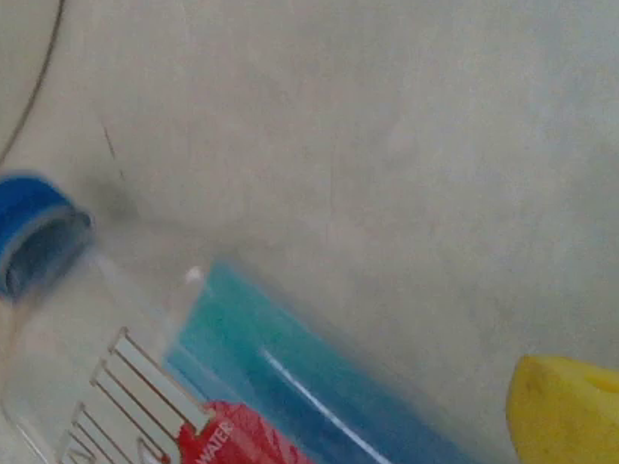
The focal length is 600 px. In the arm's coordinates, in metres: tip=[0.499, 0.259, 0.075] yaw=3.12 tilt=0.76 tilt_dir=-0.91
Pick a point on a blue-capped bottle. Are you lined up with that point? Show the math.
Blue-capped bottle: pixel (204, 405)
Spot straight below the gripper: (240, 387)
Error right in the image ≈ -0.007 m
Error up in the image ≈ -0.003 m
Image right, in the arm's axes = (cos(yaw), sin(yaw)) = (cos(3.12), sin(3.12)) = (-1.000, 0.022)
Image up, in the arm's axes = (-sin(yaw), cos(yaw)) = (-0.022, -1.000)
Move = error right × image right + error up × image up = -0.007 × (-1.000, 0.022) + (-0.003) × (-0.022, -1.000) = (0.007, 0.003) m
New position = tip + move = (0.499, 0.259) + (0.007, 0.003) = (0.506, 0.262) m
Length of the move = √(0.007² + 0.003²) = 0.008 m
Lined up (within 0.02 m)? 0.008 < 0.02, so yes
